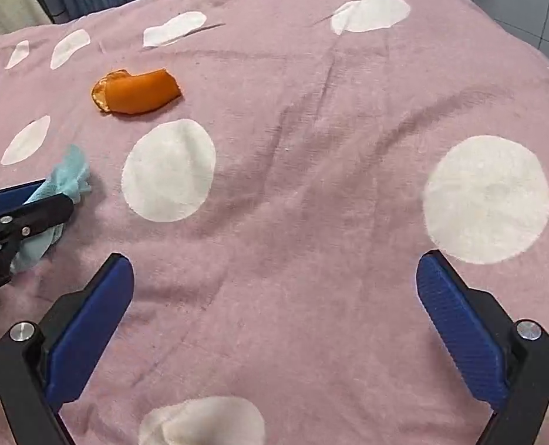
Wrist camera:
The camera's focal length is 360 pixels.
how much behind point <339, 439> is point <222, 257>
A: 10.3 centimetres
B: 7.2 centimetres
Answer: A
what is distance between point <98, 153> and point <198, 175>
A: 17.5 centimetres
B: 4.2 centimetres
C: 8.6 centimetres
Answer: C
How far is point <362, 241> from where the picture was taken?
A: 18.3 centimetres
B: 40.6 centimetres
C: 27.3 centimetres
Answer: A
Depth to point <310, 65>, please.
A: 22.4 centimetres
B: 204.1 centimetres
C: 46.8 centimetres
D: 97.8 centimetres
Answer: A
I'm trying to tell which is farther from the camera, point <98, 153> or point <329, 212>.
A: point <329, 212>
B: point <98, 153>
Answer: B
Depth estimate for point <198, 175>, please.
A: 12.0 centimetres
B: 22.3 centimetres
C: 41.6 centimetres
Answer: B
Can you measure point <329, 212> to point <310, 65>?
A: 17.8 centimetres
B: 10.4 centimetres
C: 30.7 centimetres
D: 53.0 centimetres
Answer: B
